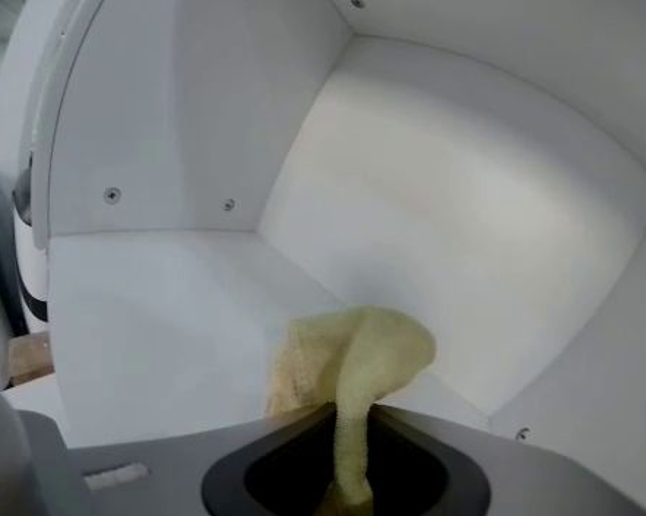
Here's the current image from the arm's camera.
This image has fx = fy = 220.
Judging by depth only, is the spot at x=459, y=241 nearer to the viewer than the spot at x=316, y=237?
A: Yes B: No

A

Judging by depth only, is the spot at x=427, y=271 nearer to the viewer than the spot at x=241, y=487?
A: Yes B: No

B

Judging by depth only, is the spot at x=301, y=179 nearer to the viewer than the spot at x=490, y=177?
A: Yes B: No

B

